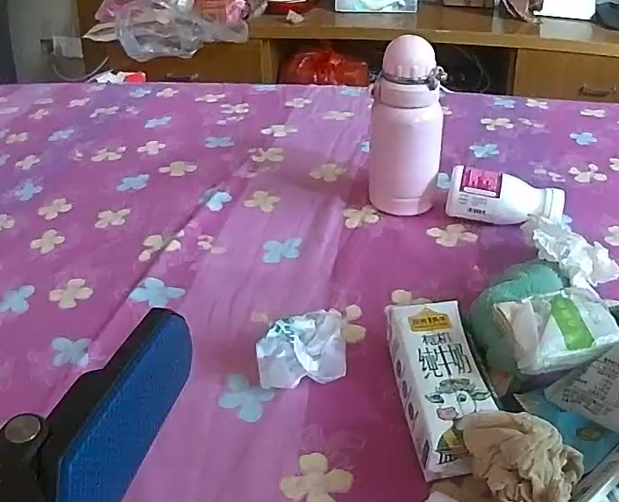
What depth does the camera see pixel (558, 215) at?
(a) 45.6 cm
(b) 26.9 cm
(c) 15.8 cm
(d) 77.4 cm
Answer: (a)
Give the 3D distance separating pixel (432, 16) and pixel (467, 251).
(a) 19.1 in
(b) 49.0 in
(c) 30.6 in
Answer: (b)
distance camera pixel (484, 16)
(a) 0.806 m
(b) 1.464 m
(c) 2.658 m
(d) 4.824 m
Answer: (b)
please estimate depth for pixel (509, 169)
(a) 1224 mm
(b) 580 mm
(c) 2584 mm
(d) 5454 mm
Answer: (b)
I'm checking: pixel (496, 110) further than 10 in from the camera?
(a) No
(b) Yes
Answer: (b)
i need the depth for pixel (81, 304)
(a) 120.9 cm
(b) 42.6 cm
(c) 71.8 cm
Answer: (b)
